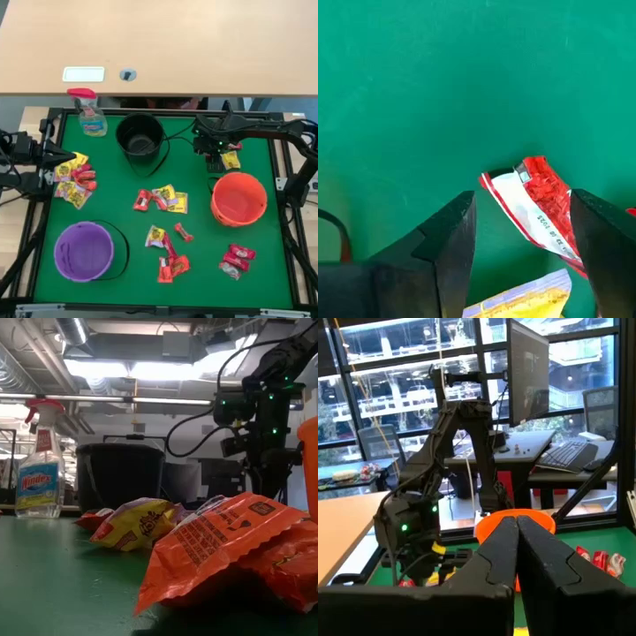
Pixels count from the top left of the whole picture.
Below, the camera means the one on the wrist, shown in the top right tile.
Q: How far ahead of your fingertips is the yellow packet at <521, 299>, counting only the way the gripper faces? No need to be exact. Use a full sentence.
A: The axial distance from the jaws to the yellow packet at <521, 299> is 1 cm.
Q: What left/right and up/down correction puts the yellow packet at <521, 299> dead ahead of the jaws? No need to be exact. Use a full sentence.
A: To center the yellow packet at <521, 299> on the tool axis, the gripper moves 0 cm to the right and 6 cm down.
